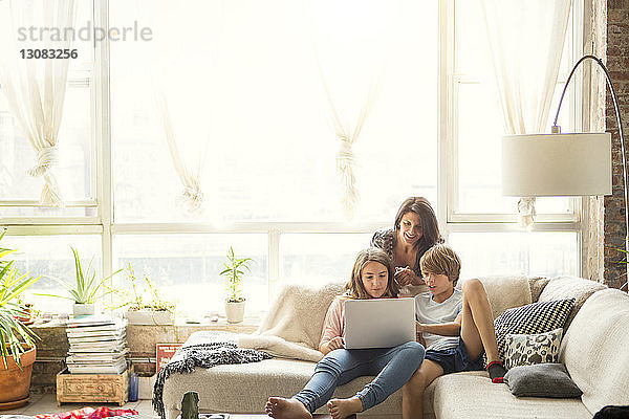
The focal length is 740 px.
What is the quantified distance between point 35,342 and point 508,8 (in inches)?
146

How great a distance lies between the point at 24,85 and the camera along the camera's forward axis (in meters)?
4.82

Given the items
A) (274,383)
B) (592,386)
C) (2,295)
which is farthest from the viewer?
(2,295)

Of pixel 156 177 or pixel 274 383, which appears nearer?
pixel 274 383

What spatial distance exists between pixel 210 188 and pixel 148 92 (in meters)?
0.76

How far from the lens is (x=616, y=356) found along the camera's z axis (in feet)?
9.40

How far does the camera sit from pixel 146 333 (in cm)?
471

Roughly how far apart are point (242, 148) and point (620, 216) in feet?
7.97

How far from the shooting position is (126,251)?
4922 mm

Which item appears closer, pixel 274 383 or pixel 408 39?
pixel 274 383

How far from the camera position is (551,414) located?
2.90 metres

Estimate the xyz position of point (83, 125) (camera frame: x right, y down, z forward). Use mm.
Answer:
(-1542, -563, 4906)

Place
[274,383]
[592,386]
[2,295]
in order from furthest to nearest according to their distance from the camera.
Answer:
[2,295] > [274,383] > [592,386]

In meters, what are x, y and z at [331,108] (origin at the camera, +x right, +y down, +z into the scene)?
(0.11, -0.66, 4.79)

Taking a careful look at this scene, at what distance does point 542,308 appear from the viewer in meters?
3.63

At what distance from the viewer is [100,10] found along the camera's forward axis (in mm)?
4863

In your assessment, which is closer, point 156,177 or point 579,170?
point 579,170

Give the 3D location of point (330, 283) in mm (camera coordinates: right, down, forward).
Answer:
(95, 433, 4305)

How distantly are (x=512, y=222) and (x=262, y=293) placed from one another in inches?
67.8

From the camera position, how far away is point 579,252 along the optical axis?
489 cm

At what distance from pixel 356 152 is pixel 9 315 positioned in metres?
2.33

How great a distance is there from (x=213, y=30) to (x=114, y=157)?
1064 mm

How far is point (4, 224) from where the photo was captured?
4.87 m
